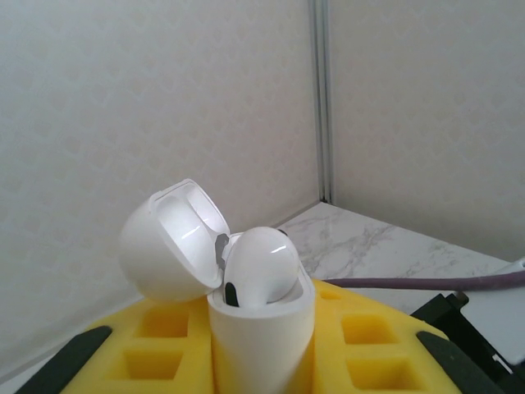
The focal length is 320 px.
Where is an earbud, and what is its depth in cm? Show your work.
Position in the image: (261, 271)
Opposite edges: (225, 267), (299, 267)
Apparent size = 299 - 225 = 74 px
Real size ≈ 1.5 cm
Distance from the camera = focal length × real size / apparent size = 320 × 1.5 / 74 = 6.5 cm
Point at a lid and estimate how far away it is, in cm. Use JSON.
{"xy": [168, 237], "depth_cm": 5.5}
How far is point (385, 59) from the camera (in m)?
0.74
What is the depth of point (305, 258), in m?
0.72
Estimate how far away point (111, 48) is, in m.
0.52
